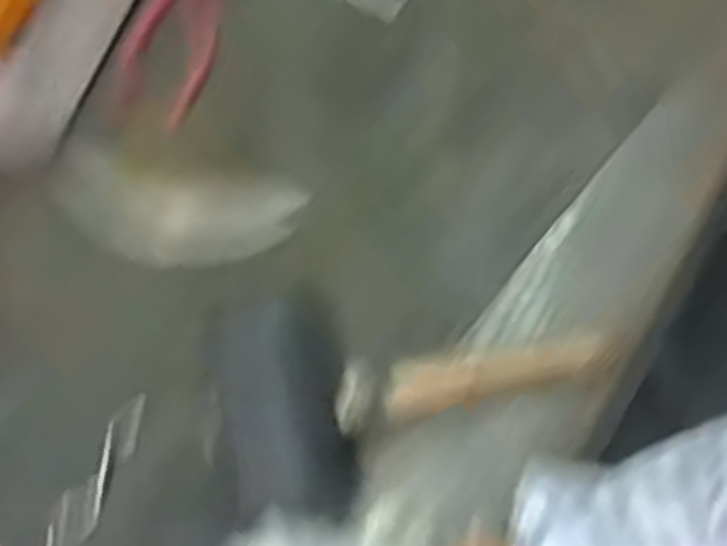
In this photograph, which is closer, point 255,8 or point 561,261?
point 561,261

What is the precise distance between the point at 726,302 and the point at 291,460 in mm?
1007

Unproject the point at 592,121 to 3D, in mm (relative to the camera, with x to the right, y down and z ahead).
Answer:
(148, -97, 603)

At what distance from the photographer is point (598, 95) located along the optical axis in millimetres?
603

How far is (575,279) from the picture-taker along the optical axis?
56.2cm

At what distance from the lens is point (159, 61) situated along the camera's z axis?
652mm

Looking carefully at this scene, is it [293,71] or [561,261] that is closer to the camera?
[561,261]

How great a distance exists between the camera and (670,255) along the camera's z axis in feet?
1.88

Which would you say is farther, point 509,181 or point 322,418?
point 509,181

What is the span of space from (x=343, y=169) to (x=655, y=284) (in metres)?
0.22

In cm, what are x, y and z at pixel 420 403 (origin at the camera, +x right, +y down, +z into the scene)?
(3.2, 7.3, 51.8)

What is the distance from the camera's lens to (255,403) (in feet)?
1.70

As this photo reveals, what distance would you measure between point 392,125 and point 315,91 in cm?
5.5

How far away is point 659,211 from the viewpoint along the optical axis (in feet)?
1.90

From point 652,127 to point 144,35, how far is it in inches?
13.21

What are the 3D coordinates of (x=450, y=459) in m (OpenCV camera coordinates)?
(0.053, 0.113, 0.551)

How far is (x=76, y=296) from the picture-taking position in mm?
635

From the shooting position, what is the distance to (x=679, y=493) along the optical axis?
43.7cm

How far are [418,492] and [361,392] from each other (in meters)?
0.08

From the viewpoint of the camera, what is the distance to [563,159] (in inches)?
23.94

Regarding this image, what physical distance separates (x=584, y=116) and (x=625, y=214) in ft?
0.23
